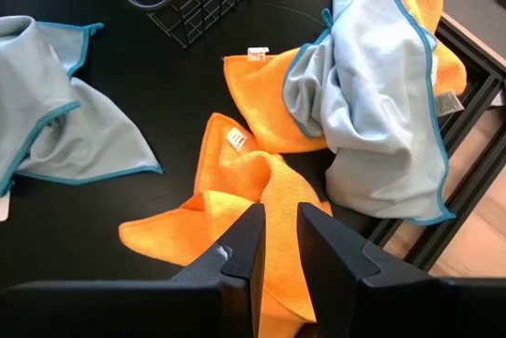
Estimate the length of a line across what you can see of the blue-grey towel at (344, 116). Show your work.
Actual size ≈ 15.3 cm
Endpoints: (296, 121), (434, 107)
Size in pixels = √((434 − 296)² + (121 − 107)²) = 139 px
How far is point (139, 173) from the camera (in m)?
0.335
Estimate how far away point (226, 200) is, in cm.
28.7
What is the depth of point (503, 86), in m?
0.354
